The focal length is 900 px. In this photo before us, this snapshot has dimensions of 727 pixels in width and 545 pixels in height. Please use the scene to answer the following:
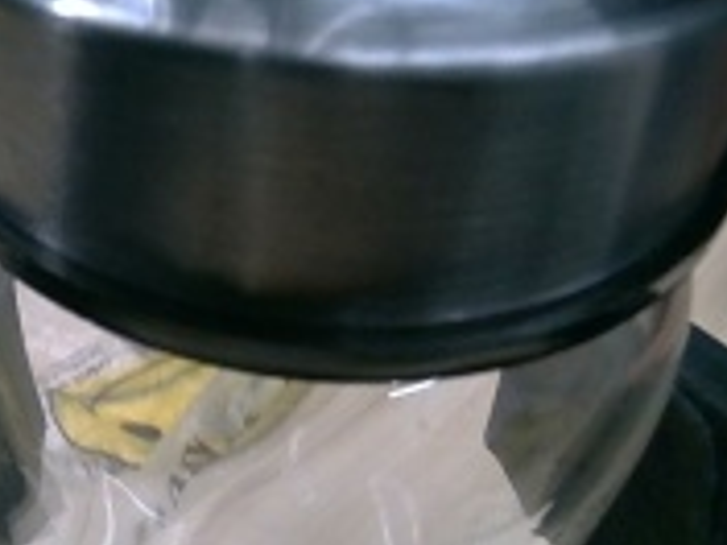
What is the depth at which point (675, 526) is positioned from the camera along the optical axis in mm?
83

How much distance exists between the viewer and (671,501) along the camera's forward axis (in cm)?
8.4

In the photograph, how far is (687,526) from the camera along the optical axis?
0.268 feet

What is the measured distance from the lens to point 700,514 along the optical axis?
0.262 ft
